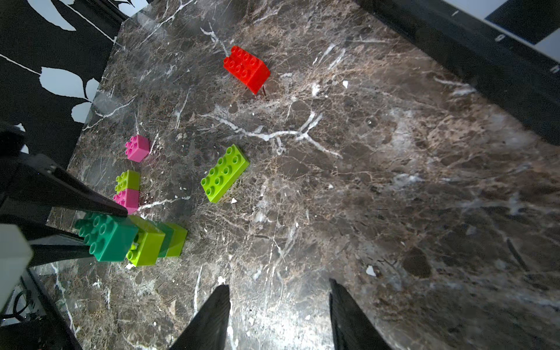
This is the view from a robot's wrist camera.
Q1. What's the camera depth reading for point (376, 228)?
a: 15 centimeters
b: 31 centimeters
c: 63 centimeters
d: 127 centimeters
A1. a: 15 centimeters

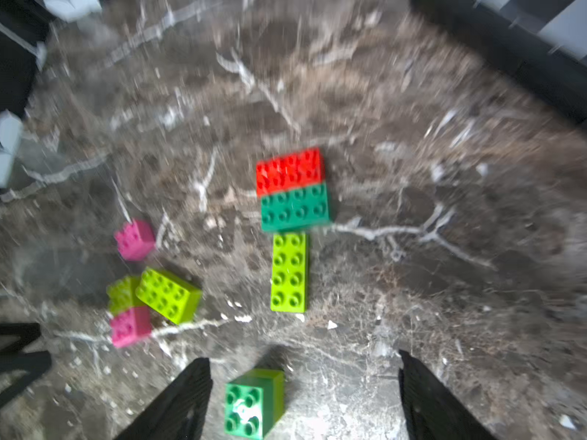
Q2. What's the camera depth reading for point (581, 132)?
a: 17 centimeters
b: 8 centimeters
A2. a: 17 centimeters

